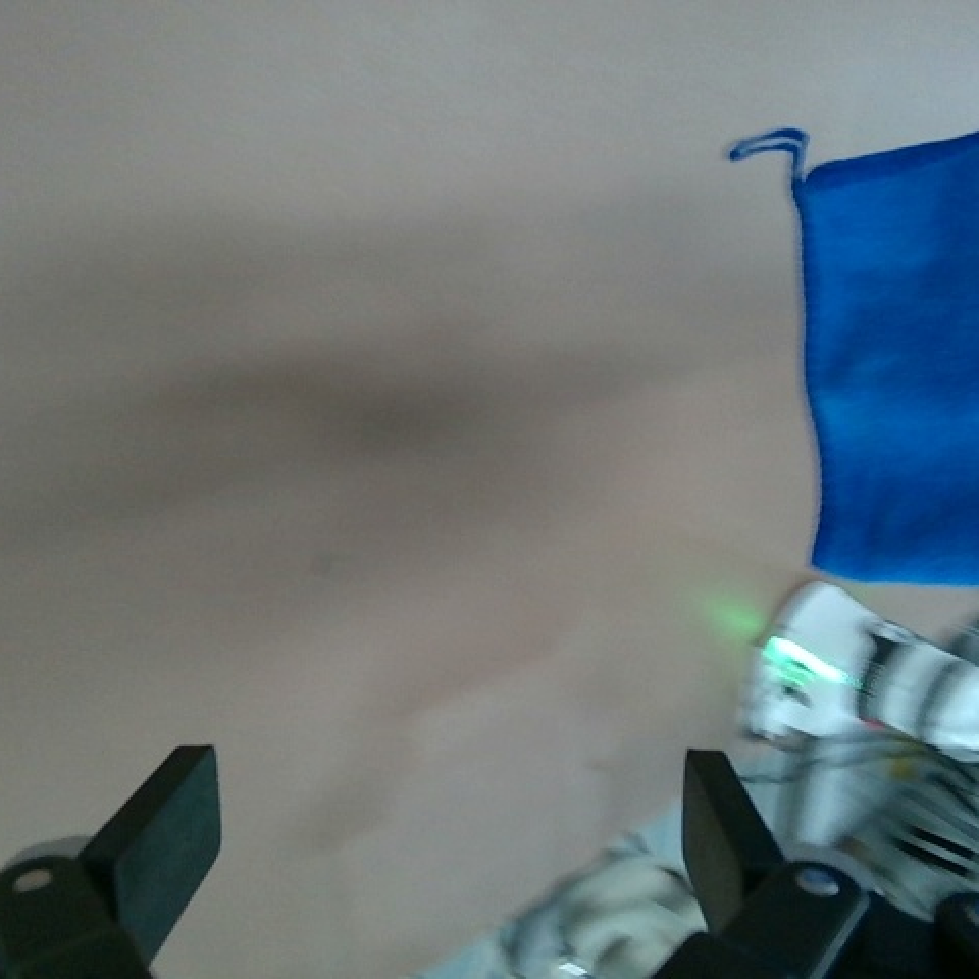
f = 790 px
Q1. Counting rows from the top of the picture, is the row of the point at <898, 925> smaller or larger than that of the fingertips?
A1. larger

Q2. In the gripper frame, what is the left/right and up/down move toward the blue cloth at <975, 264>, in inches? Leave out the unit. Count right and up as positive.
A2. (6.6, 5.1)

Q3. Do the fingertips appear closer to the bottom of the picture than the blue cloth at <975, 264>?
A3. yes

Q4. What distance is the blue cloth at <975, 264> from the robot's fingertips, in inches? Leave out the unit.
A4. 9.3

